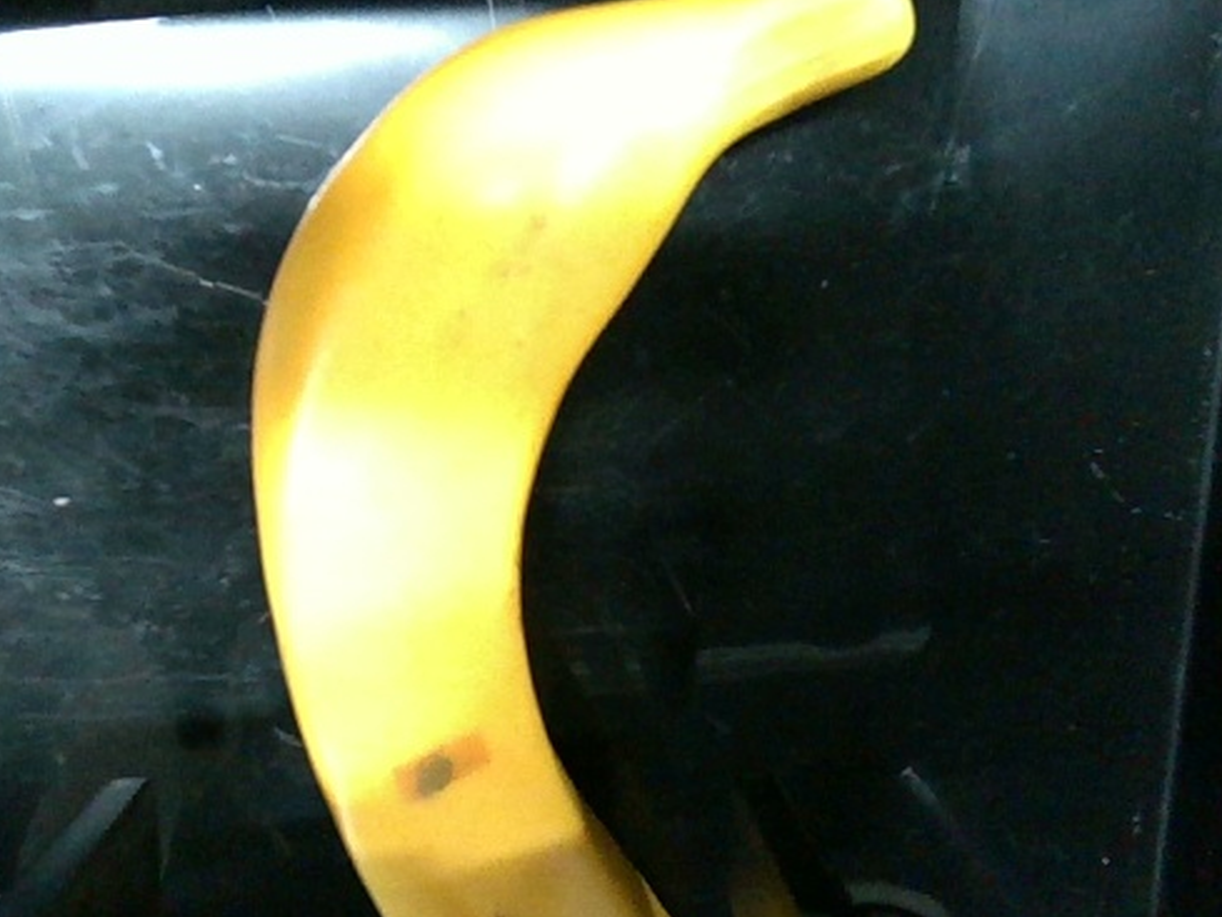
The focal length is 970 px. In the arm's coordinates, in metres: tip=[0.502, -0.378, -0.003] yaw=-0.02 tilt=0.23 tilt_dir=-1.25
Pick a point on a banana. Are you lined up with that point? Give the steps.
Banana: at (493, 218)
Going straight down, the gripper lands at: (449, 796)
Offset right in the image ≈ 0.008 m
Offset up in the image ≈ 0.099 m
Image right, in the arm's axes = (cos(yaw), sin(yaw)) = (cos(-0.02), sin(-0.02)) = (1.000, -0.020)
Image up, in the arm's axes = (-sin(yaw), cos(yaw)) = (0.020, 1.000)
Move = offset right · image right + offset up · image up = 0.008 · (1.000, -0.020) + 0.099 · (0.020, 1.000) = (0.010, 0.099) m
Target = tip + move = (0.502, -0.378) + (0.010, 0.099) = (0.512, -0.279) m
Distance to move = √(0.010² + 0.099²) = 0.100 m
Lined up (within 0.02 m)? 0.100 ≥ 0.02, so no
